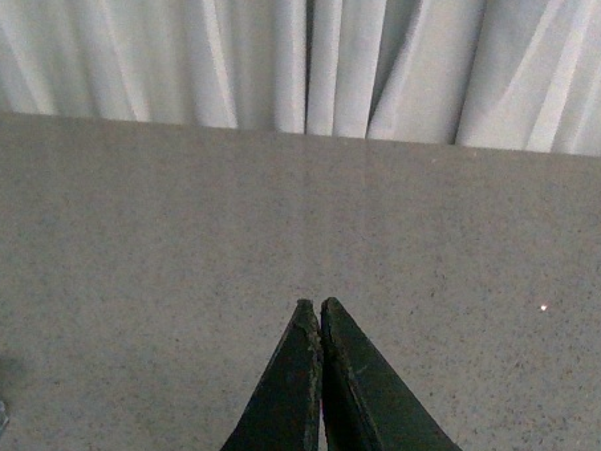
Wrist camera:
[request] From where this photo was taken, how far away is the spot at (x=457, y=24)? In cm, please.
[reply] 54.7 centimetres
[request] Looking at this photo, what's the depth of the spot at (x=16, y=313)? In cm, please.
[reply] 40.5 centimetres
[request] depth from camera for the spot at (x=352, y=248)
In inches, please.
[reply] 18.6 inches
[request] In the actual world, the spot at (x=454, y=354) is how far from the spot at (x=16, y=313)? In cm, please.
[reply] 33.1 centimetres
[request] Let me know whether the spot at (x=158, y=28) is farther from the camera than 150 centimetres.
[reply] no
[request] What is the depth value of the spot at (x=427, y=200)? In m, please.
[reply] 0.531 metres
